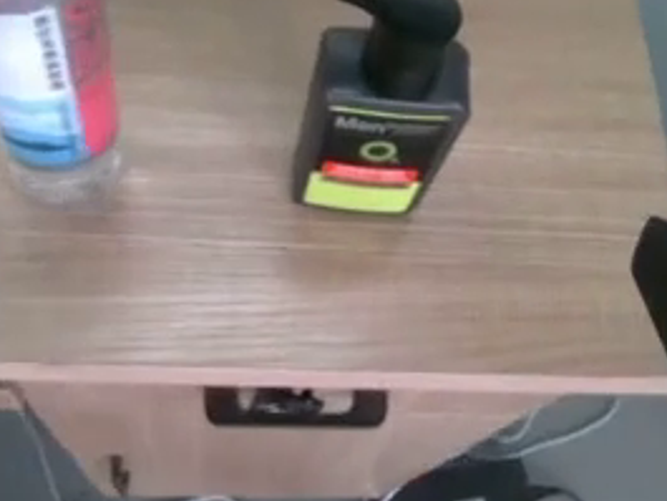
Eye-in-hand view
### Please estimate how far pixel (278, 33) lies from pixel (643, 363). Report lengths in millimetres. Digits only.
254

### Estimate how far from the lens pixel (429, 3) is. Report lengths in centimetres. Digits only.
31.9

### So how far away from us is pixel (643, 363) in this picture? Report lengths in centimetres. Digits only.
42.3

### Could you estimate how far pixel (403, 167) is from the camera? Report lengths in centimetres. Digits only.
37.9

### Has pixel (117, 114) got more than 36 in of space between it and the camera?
no

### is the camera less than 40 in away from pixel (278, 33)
yes

